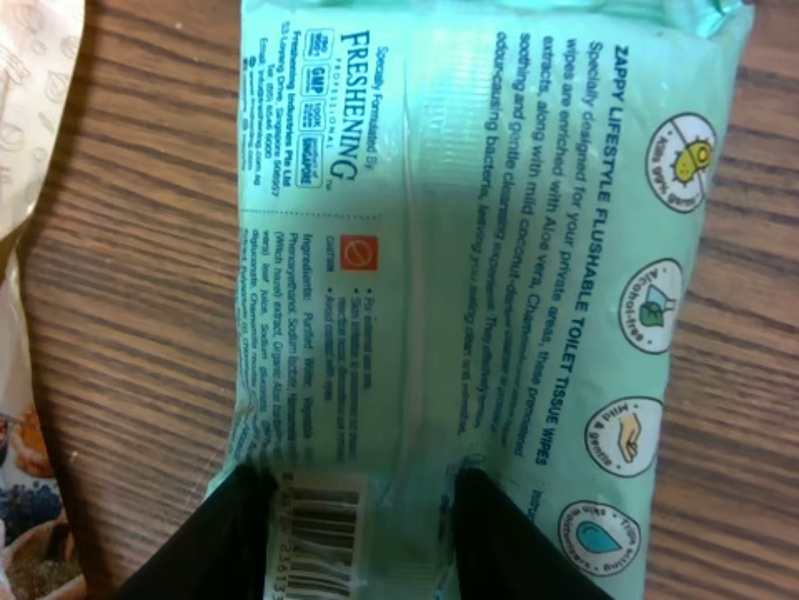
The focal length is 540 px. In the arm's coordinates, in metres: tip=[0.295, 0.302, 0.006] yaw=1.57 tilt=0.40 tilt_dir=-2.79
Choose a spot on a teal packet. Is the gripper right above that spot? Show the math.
Teal packet: at (481, 139)
Spot straight below the gripper: (373, 495)
Gap right in the image ≈ 0.017 m
Gap up in the image ≈ 0.057 m
Image right, in the arm's axes = (cos(yaw), sin(yaw)) = (cos(1.57), sin(1.57)) = (0.001, 1.000)
Image up, in the arm's axes = (-sin(yaw), cos(yaw)) = (-1.000, 0.001)
Move = gap right × image right + gap up × image up = 0.017 × (0.001, 1.000) + 0.057 × (-1.000, 0.001) = (-0.057, 0.017) m
Goal = tip + move = (0.295, 0.302) + (-0.057, 0.017) = (0.238, 0.319) m
Distance to move = √((-0.057)² + 0.017²) = 0.059 m
Lined up (within 0.02 m)? 0.059 ≥ 0.02, so no
